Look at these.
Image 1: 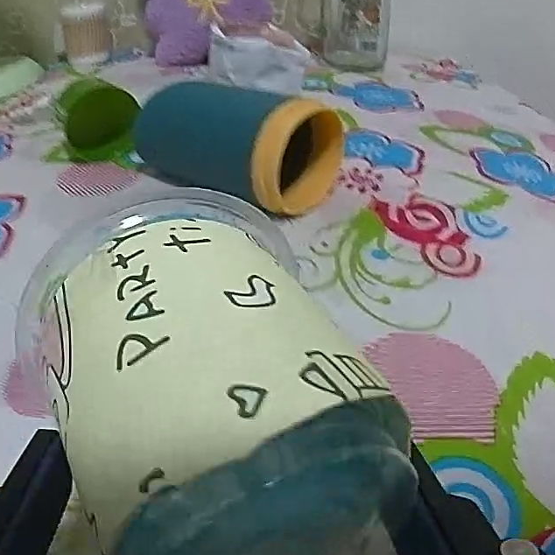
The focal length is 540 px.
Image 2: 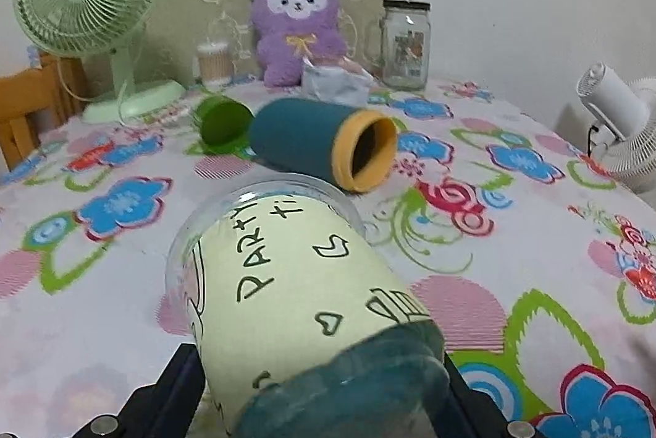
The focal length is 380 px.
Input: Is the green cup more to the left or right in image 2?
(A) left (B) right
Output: A
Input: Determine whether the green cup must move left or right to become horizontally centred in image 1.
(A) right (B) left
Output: A
